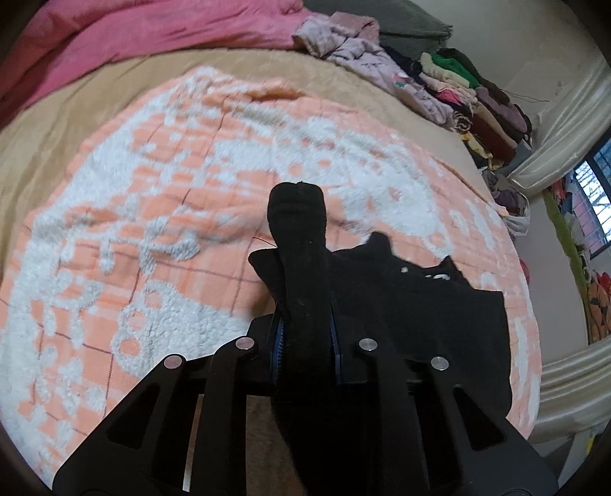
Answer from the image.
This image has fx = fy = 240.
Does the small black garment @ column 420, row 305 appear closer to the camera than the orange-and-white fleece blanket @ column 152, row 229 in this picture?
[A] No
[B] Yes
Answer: [A]
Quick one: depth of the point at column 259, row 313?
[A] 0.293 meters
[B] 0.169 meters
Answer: [B]
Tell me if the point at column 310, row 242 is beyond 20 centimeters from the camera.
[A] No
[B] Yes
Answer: [A]
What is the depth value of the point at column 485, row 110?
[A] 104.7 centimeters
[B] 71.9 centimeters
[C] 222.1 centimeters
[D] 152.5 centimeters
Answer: [A]
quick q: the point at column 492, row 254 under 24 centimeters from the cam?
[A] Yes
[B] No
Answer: [B]
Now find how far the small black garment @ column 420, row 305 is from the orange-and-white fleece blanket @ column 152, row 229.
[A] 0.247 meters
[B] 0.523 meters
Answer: [A]
